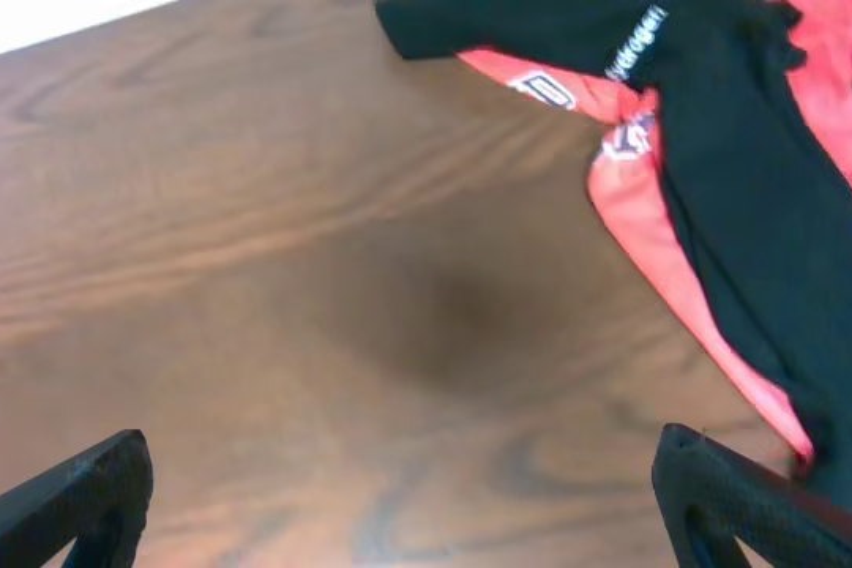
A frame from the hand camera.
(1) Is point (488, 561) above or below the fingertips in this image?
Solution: below
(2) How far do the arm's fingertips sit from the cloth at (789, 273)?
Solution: 32.4 centimetres
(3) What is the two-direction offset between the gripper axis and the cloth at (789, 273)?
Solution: right by 23.8 centimetres, then down by 5.3 centimetres
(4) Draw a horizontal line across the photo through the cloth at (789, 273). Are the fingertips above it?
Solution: no
